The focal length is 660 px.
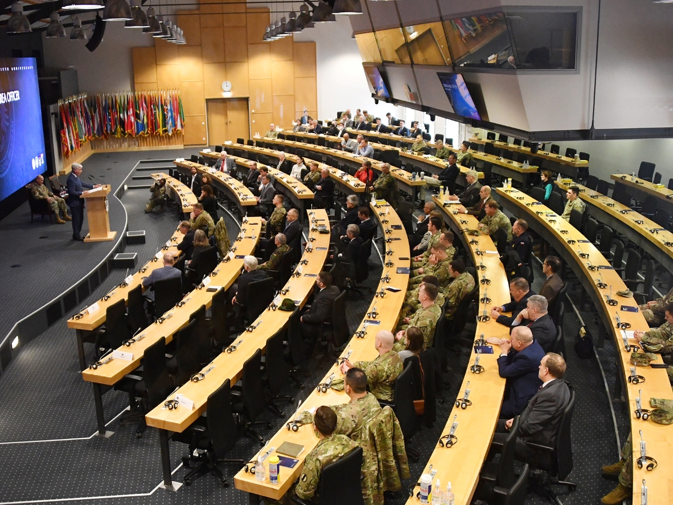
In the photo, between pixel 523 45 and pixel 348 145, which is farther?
pixel 348 145

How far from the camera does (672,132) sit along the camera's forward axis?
10142mm

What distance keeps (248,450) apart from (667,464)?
3.71 meters

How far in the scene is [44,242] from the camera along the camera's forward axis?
42.0 ft

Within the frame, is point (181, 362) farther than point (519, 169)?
No

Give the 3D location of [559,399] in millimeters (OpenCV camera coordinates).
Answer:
(1808, 1193, 5456)

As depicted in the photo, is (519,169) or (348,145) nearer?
(519,169)

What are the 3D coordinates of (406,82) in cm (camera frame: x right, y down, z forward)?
(159, -386, 1503)

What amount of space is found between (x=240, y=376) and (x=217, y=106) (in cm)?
2179

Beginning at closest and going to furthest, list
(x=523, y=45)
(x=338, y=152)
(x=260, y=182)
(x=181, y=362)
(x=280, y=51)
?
(x=181, y=362) → (x=523, y=45) → (x=260, y=182) → (x=338, y=152) → (x=280, y=51)

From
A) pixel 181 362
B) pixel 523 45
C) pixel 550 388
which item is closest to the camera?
pixel 550 388

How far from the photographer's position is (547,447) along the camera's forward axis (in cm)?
545

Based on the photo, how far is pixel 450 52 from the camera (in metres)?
11.5

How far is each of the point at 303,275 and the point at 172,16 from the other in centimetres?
1954

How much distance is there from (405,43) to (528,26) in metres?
4.82

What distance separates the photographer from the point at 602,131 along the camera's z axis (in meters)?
9.93

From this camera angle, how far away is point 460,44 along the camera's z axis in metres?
10.8

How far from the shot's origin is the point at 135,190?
19235mm

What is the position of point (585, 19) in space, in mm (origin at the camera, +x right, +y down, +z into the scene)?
(3424, -3202, 9208)

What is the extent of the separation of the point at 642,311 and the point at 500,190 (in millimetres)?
6463

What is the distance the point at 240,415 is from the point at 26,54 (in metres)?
16.9

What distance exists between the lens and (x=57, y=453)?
6.61 meters

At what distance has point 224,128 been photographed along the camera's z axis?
27026 mm
